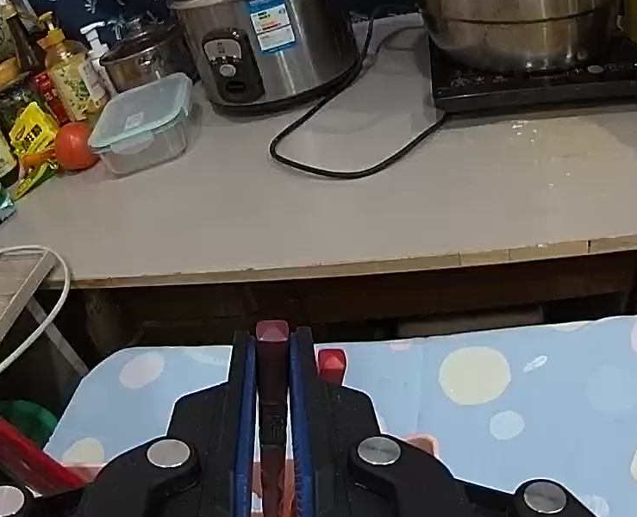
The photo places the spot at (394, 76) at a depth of 74.6 cm.
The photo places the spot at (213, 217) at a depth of 58.1 cm.
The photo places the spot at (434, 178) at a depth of 53.5 cm.
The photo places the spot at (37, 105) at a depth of 80.9 cm.
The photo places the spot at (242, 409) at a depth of 9.6 cm.
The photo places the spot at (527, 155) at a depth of 52.5 cm.
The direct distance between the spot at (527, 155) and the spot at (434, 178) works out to 10.4 cm.
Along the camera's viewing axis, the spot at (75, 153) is 75.6 cm out.
